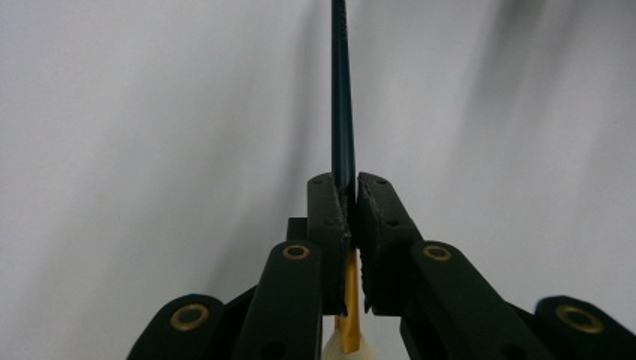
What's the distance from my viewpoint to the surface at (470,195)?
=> Its depth is about 5.8 inches.
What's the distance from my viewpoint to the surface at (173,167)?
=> Its depth is about 5.7 inches.
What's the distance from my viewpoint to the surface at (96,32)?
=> Its depth is about 6.1 inches.
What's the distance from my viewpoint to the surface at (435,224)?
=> Its depth is about 5.7 inches.
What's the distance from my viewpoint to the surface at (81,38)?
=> Its depth is about 6.1 inches.
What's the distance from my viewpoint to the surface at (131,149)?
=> Its depth is about 5.8 inches.
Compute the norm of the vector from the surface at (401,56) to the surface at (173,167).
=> I get 4.7 inches.
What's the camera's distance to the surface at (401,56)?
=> Estimated at 6.2 inches.
